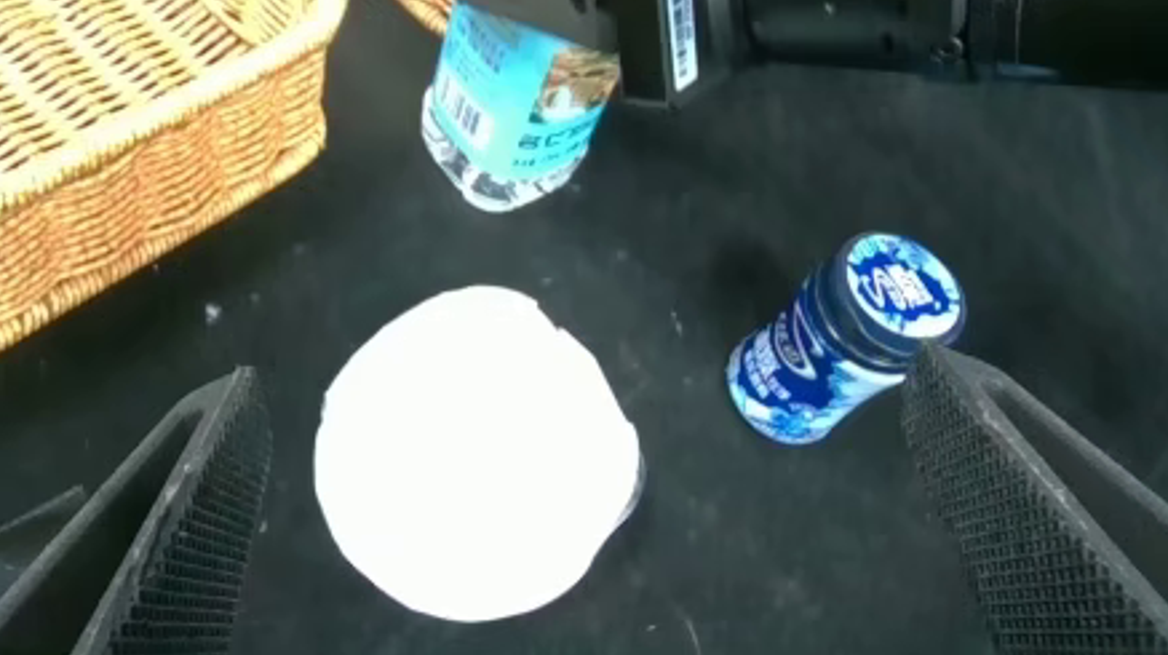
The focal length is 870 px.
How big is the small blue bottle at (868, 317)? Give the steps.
Real span ≈ 8.6 cm
Endpoints: (747, 417), (937, 261)
Span in pixels = √((937 - 747)² + (417 - 261)²) = 246 px
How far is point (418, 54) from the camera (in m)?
0.366
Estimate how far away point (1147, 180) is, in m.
0.470
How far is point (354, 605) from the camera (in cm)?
26.8
